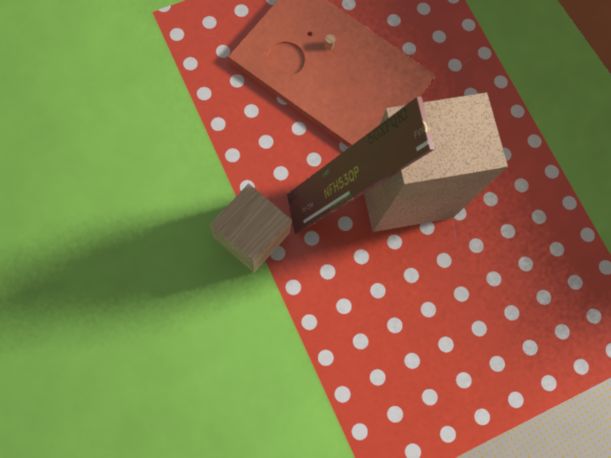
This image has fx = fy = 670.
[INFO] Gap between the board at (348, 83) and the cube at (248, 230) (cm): 10.8
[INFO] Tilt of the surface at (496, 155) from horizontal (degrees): 0
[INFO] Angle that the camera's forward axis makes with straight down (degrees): 15
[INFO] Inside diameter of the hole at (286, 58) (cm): 4.0
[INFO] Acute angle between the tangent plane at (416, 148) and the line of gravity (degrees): 25
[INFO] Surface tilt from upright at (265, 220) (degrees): 90
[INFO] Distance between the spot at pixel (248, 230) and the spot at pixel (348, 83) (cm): 20.4
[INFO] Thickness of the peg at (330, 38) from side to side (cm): 1.0
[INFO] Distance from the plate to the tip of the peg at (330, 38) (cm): 1.5
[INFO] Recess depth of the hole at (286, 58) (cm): 0.3
